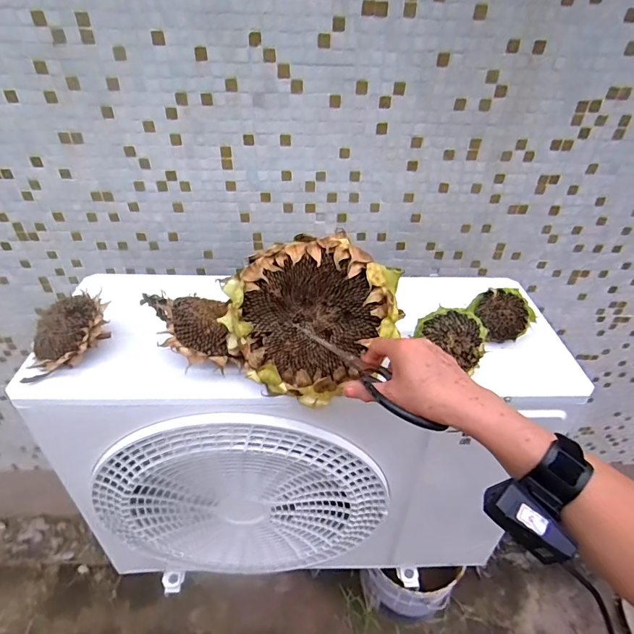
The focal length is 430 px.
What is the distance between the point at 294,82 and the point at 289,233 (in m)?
0.277

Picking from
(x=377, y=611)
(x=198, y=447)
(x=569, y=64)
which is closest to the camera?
(x=198, y=447)

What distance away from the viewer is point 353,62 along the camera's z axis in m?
0.683

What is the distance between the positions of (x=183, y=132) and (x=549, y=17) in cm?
60.7

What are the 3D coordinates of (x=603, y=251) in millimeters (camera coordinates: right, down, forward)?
(616, -141, 918)

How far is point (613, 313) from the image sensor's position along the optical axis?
1.021m

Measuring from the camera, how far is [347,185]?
812 millimetres

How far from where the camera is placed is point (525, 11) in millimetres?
644

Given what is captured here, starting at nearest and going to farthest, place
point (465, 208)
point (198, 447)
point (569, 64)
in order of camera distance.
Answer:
point (198, 447) < point (569, 64) < point (465, 208)

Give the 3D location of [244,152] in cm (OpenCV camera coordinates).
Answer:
(-13.0, -29.8, 77.1)

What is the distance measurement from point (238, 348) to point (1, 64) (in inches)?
23.48

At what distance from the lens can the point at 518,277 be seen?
3.131 ft

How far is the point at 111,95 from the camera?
2.309 feet

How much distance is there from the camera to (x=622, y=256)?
92.8cm

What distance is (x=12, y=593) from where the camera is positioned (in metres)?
1.342

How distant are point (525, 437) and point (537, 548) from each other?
85mm

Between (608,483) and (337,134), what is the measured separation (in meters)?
0.646

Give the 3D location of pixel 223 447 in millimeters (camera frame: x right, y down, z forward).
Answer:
(-133, 186, 608)

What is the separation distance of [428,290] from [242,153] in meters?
0.435

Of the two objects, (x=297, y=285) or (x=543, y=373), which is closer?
(x=297, y=285)

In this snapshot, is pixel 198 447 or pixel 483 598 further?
pixel 483 598

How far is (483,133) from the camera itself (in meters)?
0.756

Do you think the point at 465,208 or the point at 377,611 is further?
the point at 377,611
